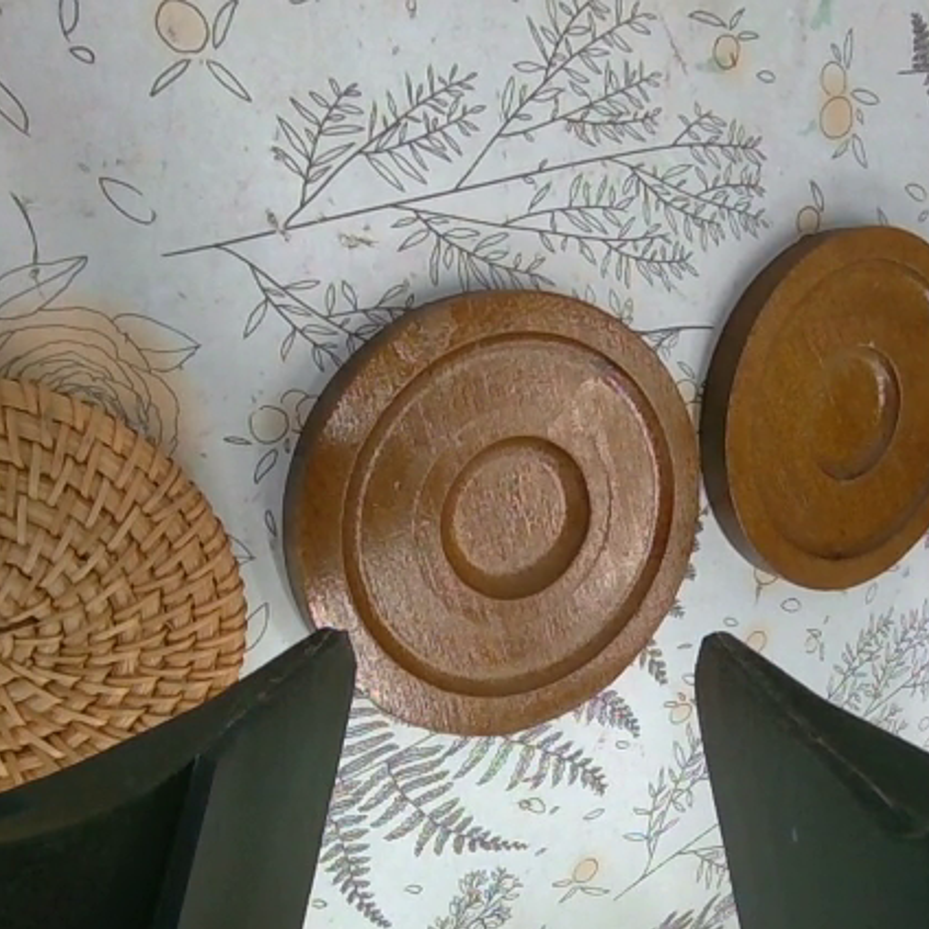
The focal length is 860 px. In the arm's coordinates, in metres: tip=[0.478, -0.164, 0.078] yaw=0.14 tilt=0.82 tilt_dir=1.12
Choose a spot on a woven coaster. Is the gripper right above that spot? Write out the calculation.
Woven coaster: pixel (42, 592)
Going straight down, the gripper lands at: (402, 572)
Offset right in the image ≈ -0.071 m
Offset up in the image ≈ 0.005 m, ignoring height (the point only appears below the landing spot because of the viewpoint)
Image right, in the arm's axes = (cos(yaw), sin(yaw)) = (cos(0.14), sin(0.14)) = (0.990, 0.140)
Image up, in the arm's axes = (-sin(yaw), cos(yaw)) = (-0.140, 0.990)
Move = offset right · image right + offset up · image up = -0.071 · (0.990, 0.140) + 0.005 · (-0.140, 0.990) = (-0.071, -0.005) m
Goal = tip + move = (0.478, -0.164) + (-0.071, -0.005) = (0.407, -0.169) m
Distance to move = √((-0.071)² + (-0.005)²) = 0.071 m
Lined up (within 0.02 m)? 0.071 ≥ 0.02, so no
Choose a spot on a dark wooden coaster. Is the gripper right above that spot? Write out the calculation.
Dark wooden coaster: pixel (489, 502)
Going straight down, the gripper lands at: (402, 572)
Offset right in the image ≈ 0.024 m
Offset up in the image ≈ 0.014 m
Image right, in the arm's axes = (cos(yaw), sin(yaw)) = (cos(0.14), sin(0.14)) = (0.990, 0.140)
Image up, in the arm's axes = (-sin(yaw), cos(yaw)) = (-0.140, 0.990)
Move = offset right · image right + offset up · image up = 0.024 · (0.990, 0.140) + 0.014 · (-0.140, 0.990) = (0.022, 0.017) m
Goal = tip + move = (0.478, -0.164) + (0.022, 0.017) = (0.500, -0.147) m
Distance to move = √(0.022² + 0.017²) = 0.028 m
Lined up (within 0.02 m)? 0.028 ≥ 0.02, so no
